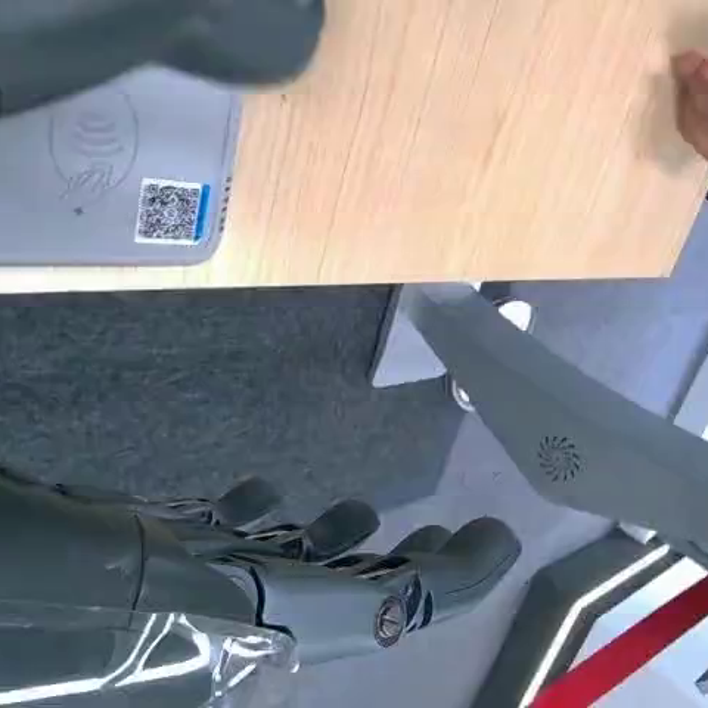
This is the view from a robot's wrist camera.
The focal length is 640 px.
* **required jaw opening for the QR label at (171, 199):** 2.3 centimeters
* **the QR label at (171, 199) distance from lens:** 21.6 centimeters
